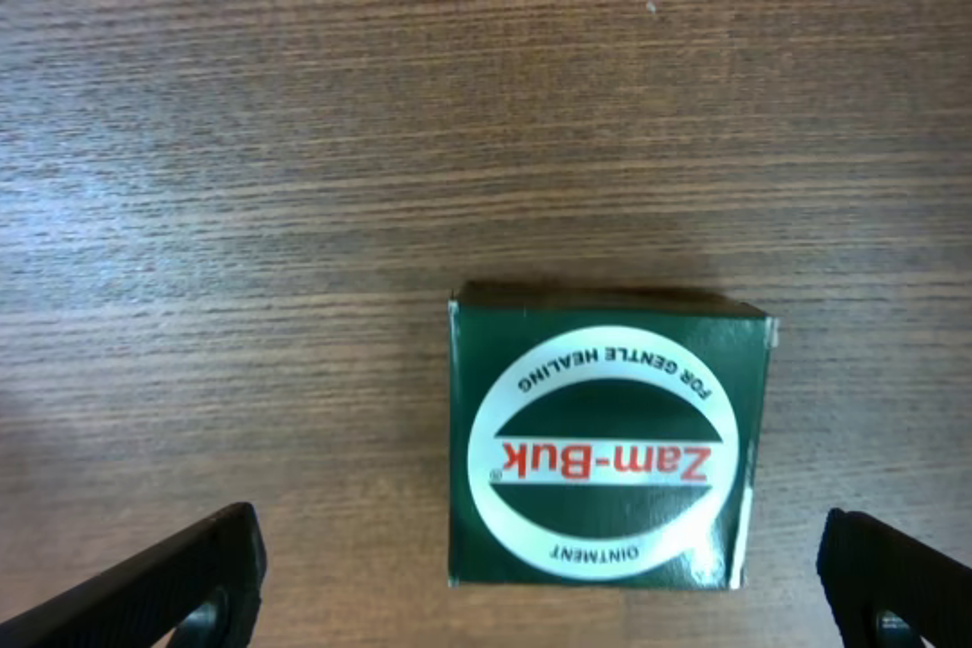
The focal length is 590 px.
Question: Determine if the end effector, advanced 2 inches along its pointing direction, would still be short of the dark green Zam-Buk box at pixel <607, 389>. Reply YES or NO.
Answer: NO.

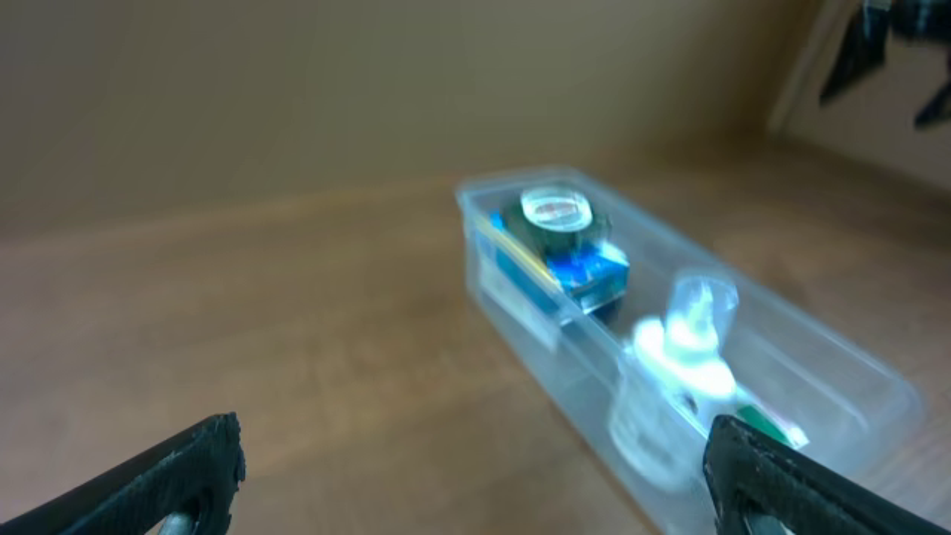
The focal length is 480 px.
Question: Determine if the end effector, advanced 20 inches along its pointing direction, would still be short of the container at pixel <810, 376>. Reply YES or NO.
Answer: NO.

